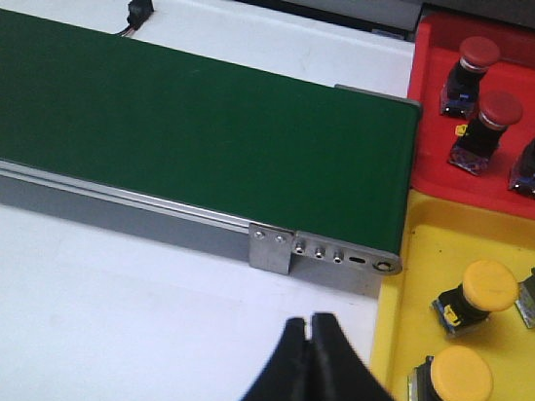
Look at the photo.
Would the red button near (477,49) make it through a 2 cm-wide passage? Yes or no?
No.
Order the yellow button near (462,382) and the red button near (477,49) by distance to the camera: which is closest?
The yellow button.
Let me check the distance from the red button near (477,49) to the yellow button near (462,382).
31.0 cm.
